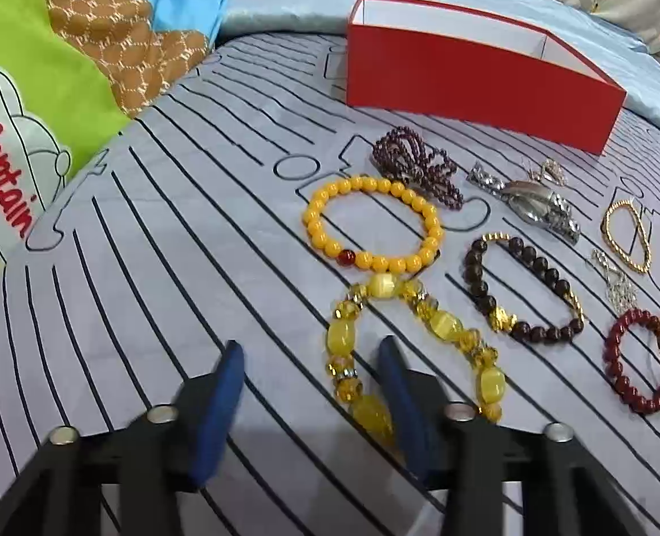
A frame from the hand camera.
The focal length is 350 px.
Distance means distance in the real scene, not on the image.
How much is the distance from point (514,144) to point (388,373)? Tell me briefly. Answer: Straight line: 8.1 inches.
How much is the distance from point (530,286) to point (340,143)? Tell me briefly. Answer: Straight line: 5.5 inches.
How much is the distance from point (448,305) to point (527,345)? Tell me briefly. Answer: Straight line: 1.6 inches.
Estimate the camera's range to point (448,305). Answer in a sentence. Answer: It's 5.7 inches away.
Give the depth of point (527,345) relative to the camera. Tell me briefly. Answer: About 5.2 inches.
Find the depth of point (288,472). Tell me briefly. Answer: 4.0 inches, roughly.
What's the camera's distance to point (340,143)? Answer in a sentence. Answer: I'd say 8.3 inches.
